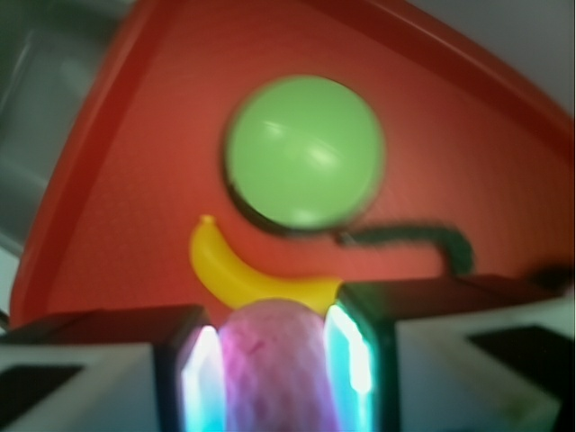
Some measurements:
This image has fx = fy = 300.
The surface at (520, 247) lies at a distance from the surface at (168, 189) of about 21.5 centimeters.
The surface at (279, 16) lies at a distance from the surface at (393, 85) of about 7.7 centimeters.
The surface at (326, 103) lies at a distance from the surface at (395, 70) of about 5.9 centimeters.
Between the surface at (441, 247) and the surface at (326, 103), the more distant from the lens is the surface at (441, 247).
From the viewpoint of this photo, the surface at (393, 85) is 16.6 centimeters away.
